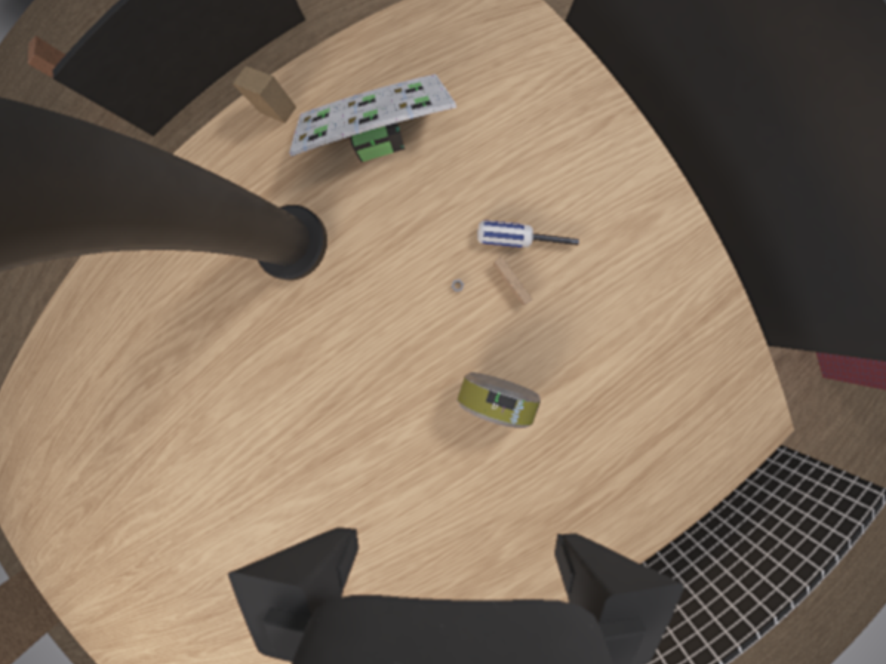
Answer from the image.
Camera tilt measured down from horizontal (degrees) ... 87°
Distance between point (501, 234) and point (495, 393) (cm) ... 17.2 centimeters
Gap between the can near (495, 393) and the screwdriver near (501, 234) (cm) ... 14.2 centimeters
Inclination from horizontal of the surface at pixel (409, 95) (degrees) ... 39°
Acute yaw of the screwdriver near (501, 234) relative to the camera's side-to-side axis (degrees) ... 4°
